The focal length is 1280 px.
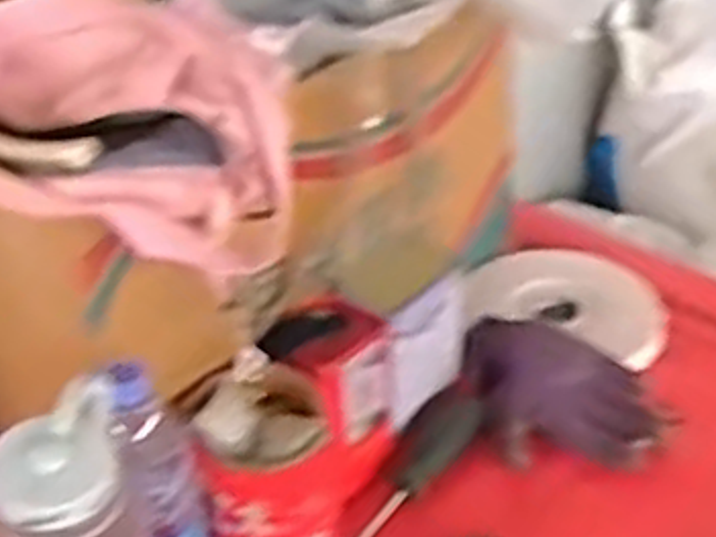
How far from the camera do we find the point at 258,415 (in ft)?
2.988

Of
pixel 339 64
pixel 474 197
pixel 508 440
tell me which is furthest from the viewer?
pixel 474 197

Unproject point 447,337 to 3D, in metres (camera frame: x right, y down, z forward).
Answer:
(0.069, 0.053, 1.018)

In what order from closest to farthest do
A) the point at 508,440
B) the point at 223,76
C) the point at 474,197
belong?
the point at 223,76 → the point at 508,440 → the point at 474,197

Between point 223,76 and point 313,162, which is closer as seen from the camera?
point 223,76

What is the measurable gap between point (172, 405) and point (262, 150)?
0.212 metres

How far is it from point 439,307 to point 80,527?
41.3 cm

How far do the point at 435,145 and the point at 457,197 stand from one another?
0.279 ft

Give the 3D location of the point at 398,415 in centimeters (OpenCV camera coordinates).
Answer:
(3.0, 11.3, 100.9)

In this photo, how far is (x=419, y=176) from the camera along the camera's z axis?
3.358 feet

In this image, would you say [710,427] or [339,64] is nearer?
[339,64]

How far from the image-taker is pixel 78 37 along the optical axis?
859mm

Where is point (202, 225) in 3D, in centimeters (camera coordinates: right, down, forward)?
(-9.7, -2.7, 80.1)

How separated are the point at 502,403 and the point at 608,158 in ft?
3.988

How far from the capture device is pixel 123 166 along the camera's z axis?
30.70 inches

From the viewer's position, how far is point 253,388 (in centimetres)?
89.7

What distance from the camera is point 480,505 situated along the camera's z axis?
3.170 feet

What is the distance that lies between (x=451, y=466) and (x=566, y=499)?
8.5cm

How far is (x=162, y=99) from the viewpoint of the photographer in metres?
0.794

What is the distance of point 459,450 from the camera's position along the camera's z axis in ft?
3.277

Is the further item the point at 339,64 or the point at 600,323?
the point at 600,323

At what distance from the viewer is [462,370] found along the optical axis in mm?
1074

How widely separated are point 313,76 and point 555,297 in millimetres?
410
